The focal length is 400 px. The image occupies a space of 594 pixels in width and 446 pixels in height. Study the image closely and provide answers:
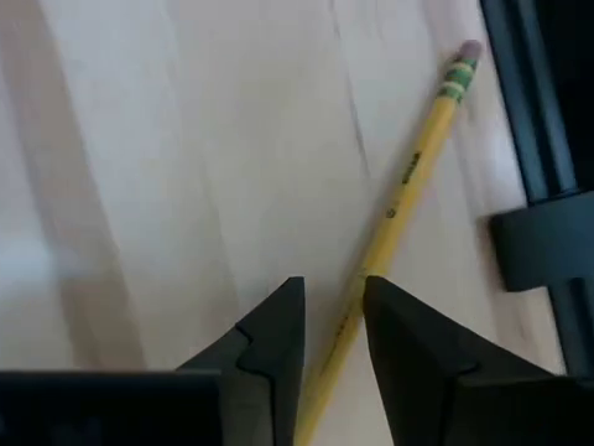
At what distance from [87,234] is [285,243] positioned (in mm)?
52

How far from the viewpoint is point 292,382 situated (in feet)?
0.236

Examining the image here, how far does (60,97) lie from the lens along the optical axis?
104 mm

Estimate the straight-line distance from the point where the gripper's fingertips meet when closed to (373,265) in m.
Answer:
0.015

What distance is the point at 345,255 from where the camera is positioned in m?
0.118

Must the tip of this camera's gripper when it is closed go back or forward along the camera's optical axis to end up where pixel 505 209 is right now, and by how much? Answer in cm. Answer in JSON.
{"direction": "forward", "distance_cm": 2.1}

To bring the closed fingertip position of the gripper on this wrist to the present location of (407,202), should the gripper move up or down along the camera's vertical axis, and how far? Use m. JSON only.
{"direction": "up", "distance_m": 0.026}

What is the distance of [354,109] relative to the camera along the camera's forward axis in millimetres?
121

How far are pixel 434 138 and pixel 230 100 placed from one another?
62mm

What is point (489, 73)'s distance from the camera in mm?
132

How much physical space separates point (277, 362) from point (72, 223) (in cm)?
7.2

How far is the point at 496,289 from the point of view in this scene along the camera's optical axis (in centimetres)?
12.9

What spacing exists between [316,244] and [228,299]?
29mm

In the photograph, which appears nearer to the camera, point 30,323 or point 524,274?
point 30,323

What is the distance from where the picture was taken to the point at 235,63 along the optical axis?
0.375ft

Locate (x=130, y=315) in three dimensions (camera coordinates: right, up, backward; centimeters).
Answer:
(-4.4, -2.4, -10.5)

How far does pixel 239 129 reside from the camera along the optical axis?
11.4 centimetres

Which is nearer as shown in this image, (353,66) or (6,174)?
(6,174)

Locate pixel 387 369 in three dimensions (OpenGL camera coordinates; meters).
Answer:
(0.019, -0.031, -0.085)

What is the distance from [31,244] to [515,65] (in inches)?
6.17

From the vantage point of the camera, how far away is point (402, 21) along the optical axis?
127 millimetres

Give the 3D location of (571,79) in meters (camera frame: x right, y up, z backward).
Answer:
(0.096, 0.050, -0.139)

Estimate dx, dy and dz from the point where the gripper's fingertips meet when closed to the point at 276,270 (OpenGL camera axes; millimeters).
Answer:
(-17, 7, -4)

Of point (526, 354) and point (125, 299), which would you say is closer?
point (125, 299)

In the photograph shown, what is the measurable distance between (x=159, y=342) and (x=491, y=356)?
0.081 meters
